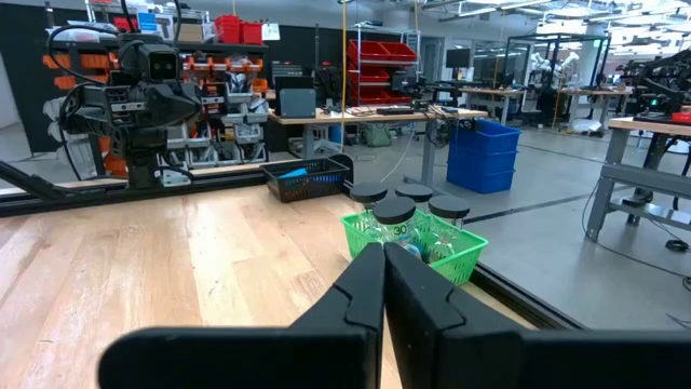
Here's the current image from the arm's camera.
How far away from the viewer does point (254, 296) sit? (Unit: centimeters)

About 39.2 cm.

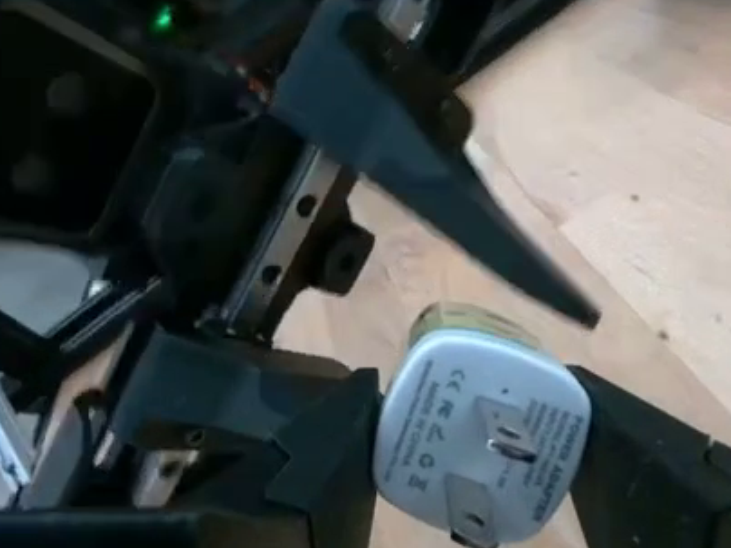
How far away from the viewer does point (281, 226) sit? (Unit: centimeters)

About 14.8 cm.

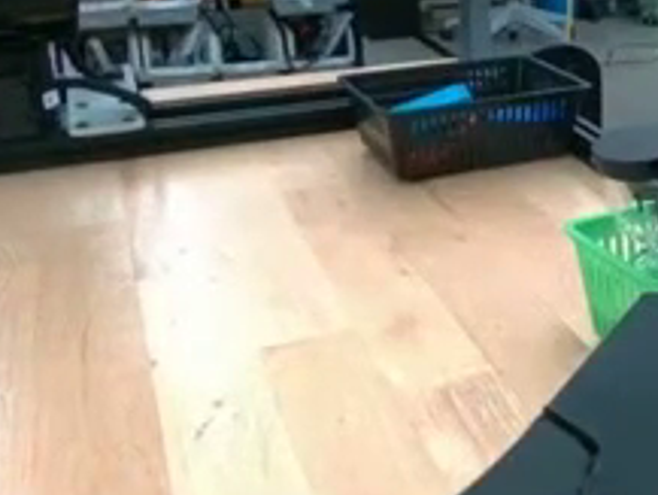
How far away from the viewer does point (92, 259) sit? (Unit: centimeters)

About 59.8 cm.

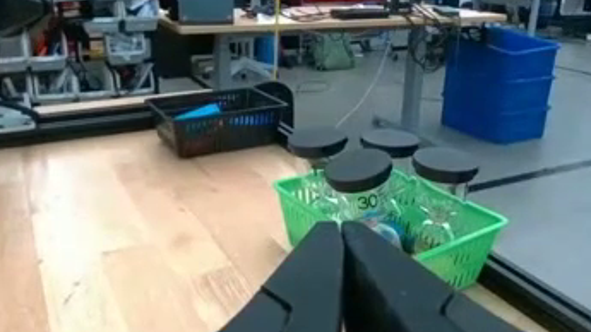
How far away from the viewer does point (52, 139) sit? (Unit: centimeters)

About 70.4 cm.

